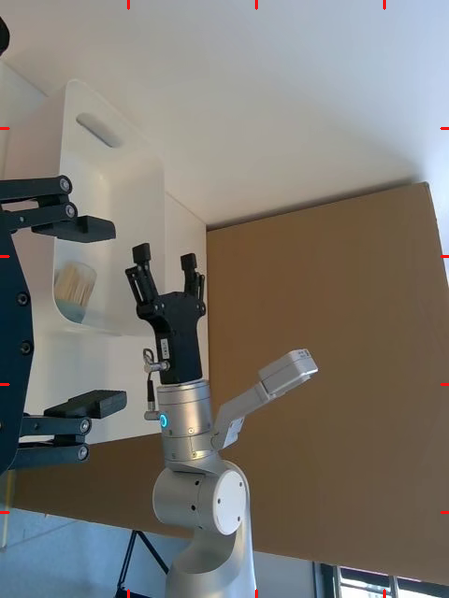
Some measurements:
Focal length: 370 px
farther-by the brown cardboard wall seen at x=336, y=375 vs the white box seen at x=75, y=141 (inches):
8.3
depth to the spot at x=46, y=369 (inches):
18.9
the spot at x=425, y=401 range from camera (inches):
26.0
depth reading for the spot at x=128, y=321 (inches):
21.7
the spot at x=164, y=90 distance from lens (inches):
20.8
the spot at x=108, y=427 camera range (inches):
22.4
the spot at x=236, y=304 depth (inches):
34.3
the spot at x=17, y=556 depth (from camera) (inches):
44.0
